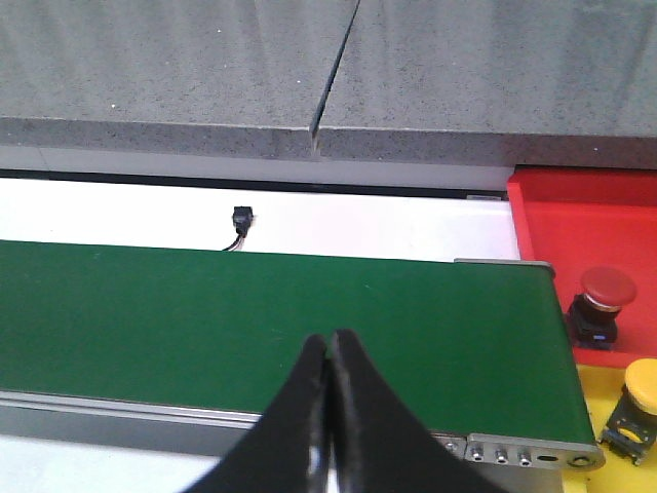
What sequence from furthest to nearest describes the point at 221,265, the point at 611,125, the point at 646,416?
the point at 611,125
the point at 221,265
the point at 646,416

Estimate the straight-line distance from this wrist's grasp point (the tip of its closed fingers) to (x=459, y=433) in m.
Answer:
0.235

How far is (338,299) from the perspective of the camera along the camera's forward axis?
1.314 ft

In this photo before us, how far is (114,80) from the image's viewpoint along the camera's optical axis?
661 millimetres

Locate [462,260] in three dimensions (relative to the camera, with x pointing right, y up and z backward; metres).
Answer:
(0.114, -0.022, -0.423)

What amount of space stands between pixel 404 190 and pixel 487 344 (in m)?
0.278

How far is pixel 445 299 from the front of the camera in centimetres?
39.4

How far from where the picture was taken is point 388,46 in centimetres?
69.8

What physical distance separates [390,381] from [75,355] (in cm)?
23.2

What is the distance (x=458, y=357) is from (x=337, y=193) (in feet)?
0.994

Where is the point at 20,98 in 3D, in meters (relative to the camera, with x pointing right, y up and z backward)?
(-0.384, 0.171, -0.641)

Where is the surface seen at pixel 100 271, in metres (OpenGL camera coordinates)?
(-0.195, -0.032, -0.440)

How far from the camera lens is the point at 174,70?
2.215ft

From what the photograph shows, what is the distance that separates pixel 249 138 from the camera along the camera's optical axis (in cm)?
56.6

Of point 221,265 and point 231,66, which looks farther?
point 231,66

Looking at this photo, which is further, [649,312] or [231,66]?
[231,66]

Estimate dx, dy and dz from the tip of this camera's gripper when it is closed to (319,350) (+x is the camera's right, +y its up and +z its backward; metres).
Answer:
(-0.004, 0.009, 0.015)

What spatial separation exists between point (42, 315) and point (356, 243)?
300mm

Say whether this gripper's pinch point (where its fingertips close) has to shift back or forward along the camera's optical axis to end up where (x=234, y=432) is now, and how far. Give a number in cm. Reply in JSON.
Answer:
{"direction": "forward", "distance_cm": 23.4}

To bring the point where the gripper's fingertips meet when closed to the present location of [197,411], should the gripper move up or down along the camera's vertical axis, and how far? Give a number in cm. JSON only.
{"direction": "down", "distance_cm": 8.7}

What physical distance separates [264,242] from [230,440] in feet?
0.788

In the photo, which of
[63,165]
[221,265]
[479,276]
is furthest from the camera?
[63,165]

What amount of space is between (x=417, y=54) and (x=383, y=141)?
196 millimetres

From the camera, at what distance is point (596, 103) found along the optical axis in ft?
1.801

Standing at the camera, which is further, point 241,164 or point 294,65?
point 294,65

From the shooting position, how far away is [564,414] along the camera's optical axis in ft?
1.057

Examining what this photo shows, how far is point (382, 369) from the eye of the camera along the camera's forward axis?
0.353 meters
